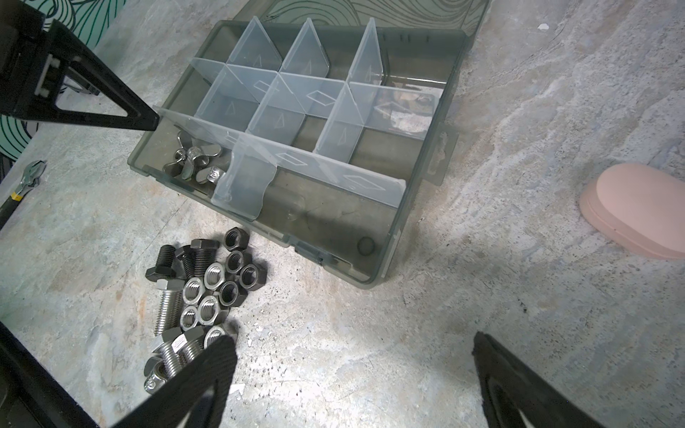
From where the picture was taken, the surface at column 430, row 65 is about nine inches away.
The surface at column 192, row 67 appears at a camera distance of eleven inches.
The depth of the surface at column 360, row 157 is nine inches.
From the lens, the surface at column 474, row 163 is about eight inches away.
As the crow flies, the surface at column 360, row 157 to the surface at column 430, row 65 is four inches.
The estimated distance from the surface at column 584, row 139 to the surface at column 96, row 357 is nineteen inches.
